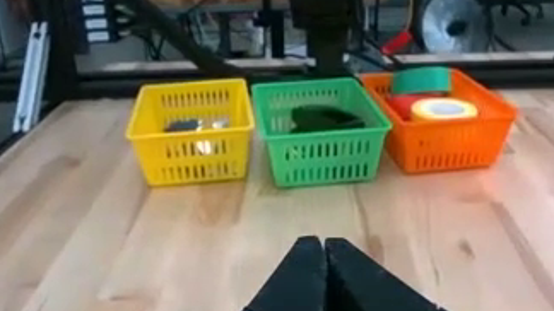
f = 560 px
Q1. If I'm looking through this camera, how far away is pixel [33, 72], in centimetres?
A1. 69.0 cm.

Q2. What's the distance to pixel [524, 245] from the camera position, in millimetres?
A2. 401 mm.

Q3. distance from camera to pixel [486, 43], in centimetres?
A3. 346.5 cm.

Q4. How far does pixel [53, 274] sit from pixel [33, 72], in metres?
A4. 0.378 m.

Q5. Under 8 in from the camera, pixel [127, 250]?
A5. No.

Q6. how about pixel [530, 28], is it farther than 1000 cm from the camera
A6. No.

